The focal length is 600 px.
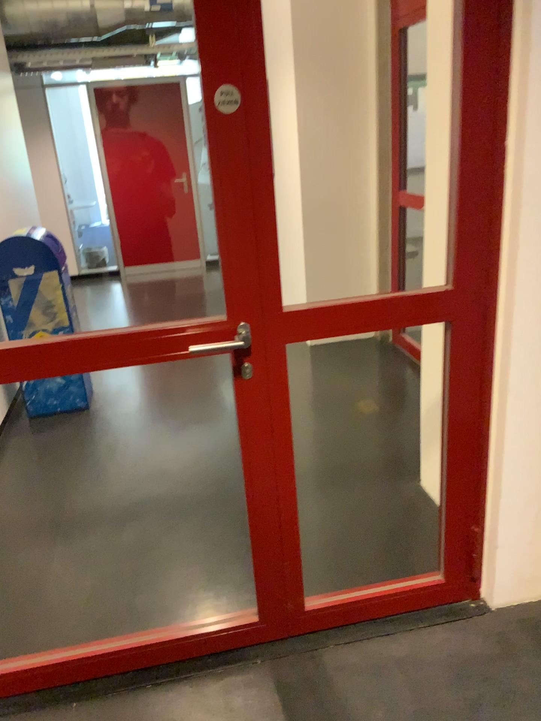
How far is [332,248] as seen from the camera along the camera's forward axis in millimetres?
4289

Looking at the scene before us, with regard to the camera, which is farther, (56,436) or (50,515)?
(56,436)

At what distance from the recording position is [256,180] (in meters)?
1.44

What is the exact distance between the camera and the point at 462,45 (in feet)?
4.77

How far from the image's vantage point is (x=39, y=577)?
232 cm

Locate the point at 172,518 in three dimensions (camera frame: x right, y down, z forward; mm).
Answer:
(-424, 722, 2625)

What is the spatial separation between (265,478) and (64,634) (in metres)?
0.94

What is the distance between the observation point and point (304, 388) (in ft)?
12.4

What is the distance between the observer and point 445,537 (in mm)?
1973

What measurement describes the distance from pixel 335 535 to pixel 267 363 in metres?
1.09

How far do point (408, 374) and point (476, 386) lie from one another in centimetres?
215

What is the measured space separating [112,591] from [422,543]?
118 cm

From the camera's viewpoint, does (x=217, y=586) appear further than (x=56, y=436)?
No

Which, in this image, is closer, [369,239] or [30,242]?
[30,242]

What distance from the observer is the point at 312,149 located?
410cm

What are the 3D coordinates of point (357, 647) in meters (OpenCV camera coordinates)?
(0.28, 0.92, 1.89)

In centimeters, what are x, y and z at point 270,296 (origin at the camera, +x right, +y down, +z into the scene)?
(0, -15, 158)

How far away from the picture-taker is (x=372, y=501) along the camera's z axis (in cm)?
263

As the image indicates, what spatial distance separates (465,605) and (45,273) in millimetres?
2844

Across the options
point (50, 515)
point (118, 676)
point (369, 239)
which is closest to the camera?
point (118, 676)

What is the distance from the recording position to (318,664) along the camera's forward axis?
1.84 meters

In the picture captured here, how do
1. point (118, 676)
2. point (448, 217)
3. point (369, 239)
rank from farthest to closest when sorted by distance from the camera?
point (369, 239) > point (118, 676) > point (448, 217)

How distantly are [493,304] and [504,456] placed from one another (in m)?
0.48
